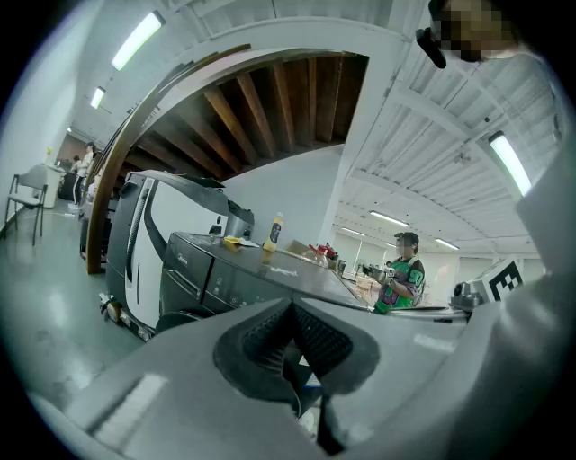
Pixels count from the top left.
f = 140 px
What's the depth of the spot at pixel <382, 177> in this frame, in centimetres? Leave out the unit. 218
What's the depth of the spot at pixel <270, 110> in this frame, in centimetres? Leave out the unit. 102
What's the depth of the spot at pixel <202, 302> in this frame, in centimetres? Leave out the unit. 28
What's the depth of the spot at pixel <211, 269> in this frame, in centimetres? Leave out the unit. 29
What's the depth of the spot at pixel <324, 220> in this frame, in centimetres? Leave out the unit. 157
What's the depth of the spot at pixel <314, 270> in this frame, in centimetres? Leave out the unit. 54
